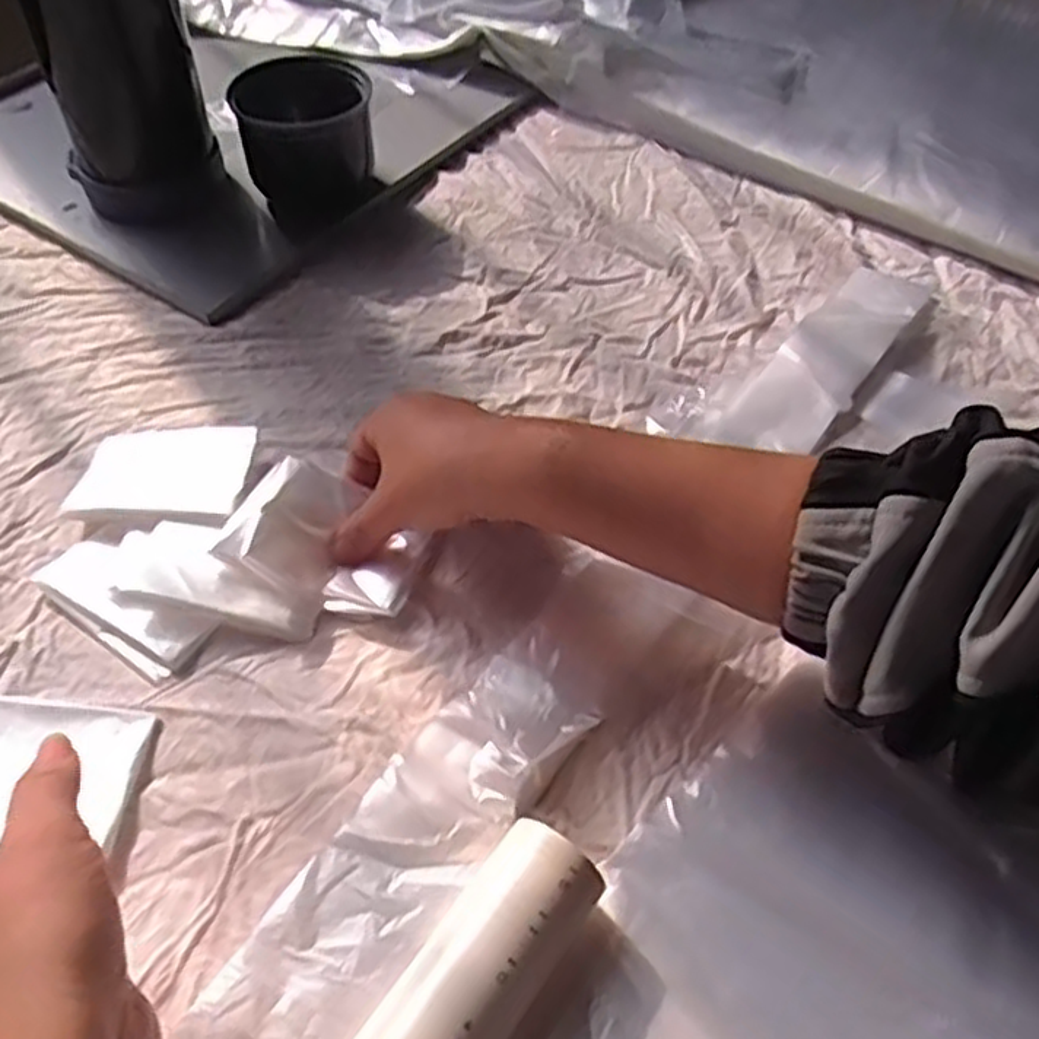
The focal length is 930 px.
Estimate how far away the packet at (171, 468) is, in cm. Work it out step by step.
Edges: (60, 513), (256, 429)
Real size: about 10.9 cm
Size in the image = sqrt((256 - 60)^2 + (513 - 429)^2) = 213 px
Depth = focal length * real size / size in the image = 930 * 10.9 / 213 = 47.6 cm
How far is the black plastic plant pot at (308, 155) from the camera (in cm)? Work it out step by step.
Edges: (299, 55), (299, 234)
Real size: about 12.0 cm
Size in the image = 234 - 55 = 179 px
Depth = focal length * real size / size in the image = 930 * 12.0 / 179 = 62.3 cm
